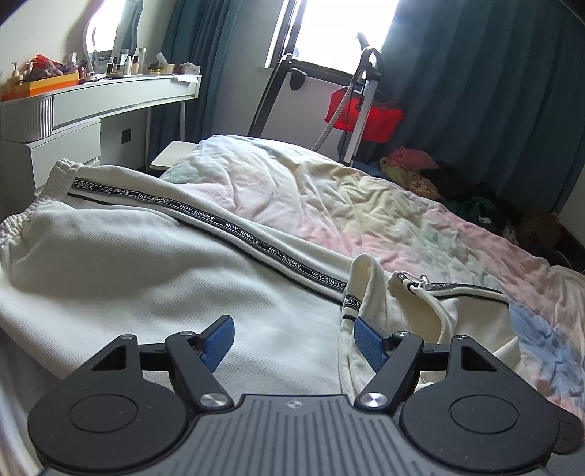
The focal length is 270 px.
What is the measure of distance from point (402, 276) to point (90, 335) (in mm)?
314

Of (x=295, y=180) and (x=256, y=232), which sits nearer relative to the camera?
(x=256, y=232)

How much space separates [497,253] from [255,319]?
0.671m

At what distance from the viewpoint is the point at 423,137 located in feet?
4.850

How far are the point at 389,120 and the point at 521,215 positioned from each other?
1303mm

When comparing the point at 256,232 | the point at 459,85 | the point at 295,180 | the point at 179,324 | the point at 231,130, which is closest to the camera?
the point at 179,324

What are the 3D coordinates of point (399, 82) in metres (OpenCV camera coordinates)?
(0.624, -1.047, 1.307)

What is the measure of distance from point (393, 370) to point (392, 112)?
1.387 m

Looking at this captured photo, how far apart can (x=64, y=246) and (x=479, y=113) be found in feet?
6.498

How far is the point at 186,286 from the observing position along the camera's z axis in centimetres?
23.1

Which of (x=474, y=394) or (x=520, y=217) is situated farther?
(x=520, y=217)

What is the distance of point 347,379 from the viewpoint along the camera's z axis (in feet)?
0.705

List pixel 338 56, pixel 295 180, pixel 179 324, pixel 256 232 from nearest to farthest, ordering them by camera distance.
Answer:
pixel 179 324 < pixel 256 232 < pixel 295 180 < pixel 338 56

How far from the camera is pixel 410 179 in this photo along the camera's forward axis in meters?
1.335

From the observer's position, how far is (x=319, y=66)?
1494 millimetres

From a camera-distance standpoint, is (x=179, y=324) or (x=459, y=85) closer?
(x=179, y=324)

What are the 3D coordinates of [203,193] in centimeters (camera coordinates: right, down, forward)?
(-14.2, -10.0, 40.3)

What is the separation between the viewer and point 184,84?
130.0 centimetres

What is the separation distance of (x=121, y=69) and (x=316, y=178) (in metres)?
1.423

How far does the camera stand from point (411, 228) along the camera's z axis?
556 mm

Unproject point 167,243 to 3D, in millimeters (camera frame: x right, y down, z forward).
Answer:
(-123, -14, 244)

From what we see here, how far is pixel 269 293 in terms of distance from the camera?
0.276 m

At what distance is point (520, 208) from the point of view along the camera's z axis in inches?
59.14
